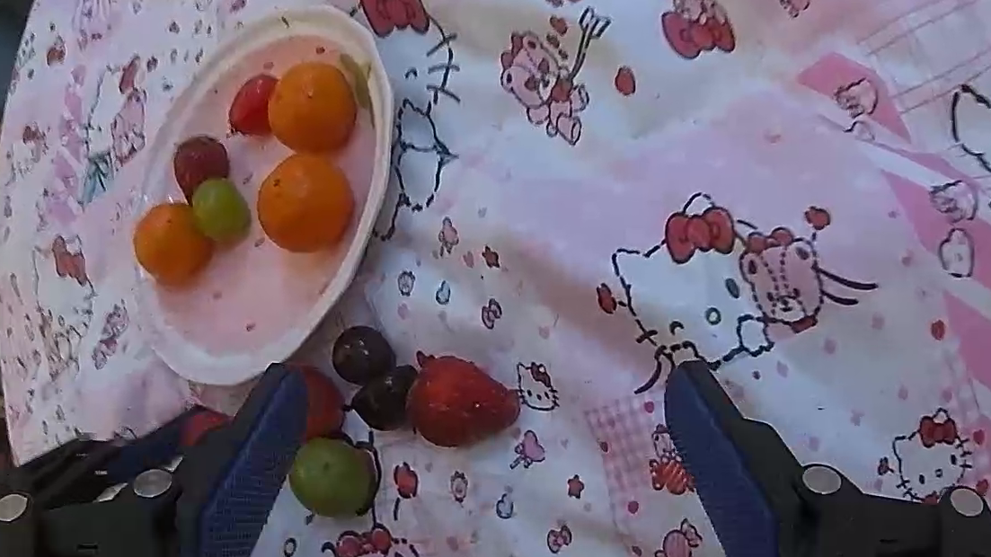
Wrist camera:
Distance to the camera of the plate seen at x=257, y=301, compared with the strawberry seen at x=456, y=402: farther.
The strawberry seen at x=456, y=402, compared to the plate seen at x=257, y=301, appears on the right side in the image.
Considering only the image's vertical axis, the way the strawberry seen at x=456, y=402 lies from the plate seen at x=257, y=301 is down.
